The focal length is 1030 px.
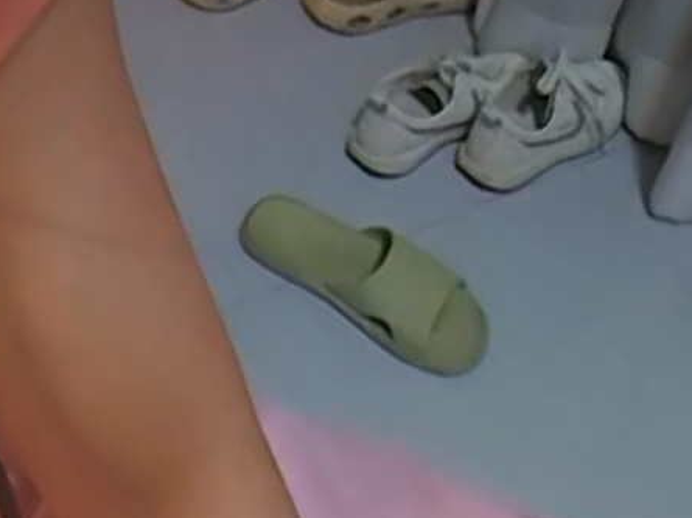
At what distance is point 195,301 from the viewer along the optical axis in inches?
11.12

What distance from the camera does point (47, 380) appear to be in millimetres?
246

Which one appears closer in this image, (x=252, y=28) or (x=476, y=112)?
(x=476, y=112)

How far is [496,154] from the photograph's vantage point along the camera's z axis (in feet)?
3.208

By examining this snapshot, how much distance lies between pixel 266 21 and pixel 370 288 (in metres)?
0.427

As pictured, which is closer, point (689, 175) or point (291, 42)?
point (689, 175)

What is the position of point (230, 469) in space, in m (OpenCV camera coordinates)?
(-0.034, 0.061, 0.301)

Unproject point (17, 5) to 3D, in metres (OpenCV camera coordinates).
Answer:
(-0.062, -0.048, 0.192)

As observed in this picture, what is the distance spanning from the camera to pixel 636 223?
3.221 feet

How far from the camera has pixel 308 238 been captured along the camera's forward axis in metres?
0.942

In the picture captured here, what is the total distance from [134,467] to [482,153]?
0.747 metres

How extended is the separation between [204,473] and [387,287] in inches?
23.61

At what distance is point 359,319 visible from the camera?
2.945ft

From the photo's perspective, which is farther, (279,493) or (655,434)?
(655,434)

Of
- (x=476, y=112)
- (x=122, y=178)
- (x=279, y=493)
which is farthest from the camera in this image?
(x=476, y=112)

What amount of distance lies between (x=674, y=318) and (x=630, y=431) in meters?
0.150

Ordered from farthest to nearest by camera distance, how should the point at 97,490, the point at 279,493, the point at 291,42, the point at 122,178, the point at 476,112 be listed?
the point at 291,42 → the point at 476,112 → the point at 279,493 → the point at 97,490 → the point at 122,178

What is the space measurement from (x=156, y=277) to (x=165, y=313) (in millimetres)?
13

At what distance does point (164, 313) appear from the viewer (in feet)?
0.885

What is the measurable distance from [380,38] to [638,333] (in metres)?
0.395

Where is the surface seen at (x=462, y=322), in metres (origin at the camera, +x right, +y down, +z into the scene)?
(0.102, 0.056, 0.904)

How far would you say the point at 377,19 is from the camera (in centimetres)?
110.0

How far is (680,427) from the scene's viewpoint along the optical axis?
102.8 cm
